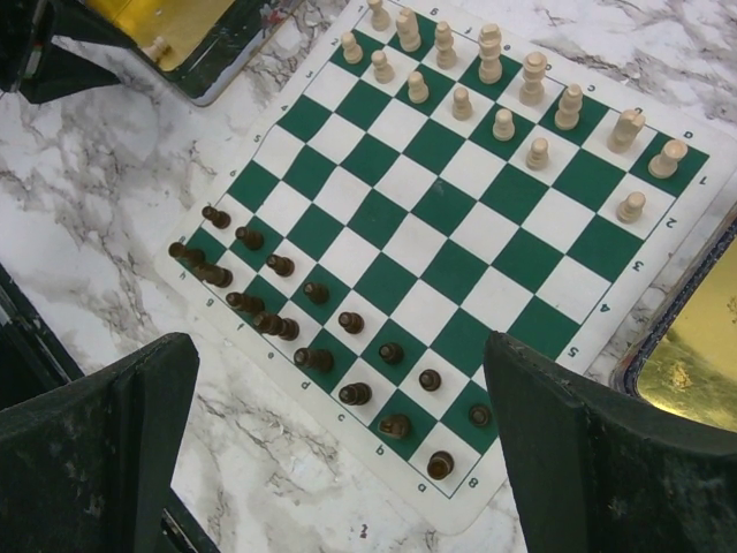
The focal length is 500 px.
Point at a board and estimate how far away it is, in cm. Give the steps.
Pixel: (463, 219)
Endpoints: (302, 405), (561, 56)
Size in pixels = √((561 − 302)² + (405 − 56)²) = 435 px
Actual size ≈ 33.5 cm
Depth = focal length × actual size / size in pixels = 500 × 33.5 / 435 = 38.5 cm
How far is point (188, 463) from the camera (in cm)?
39.8
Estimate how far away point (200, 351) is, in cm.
41.5
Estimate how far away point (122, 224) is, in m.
0.466
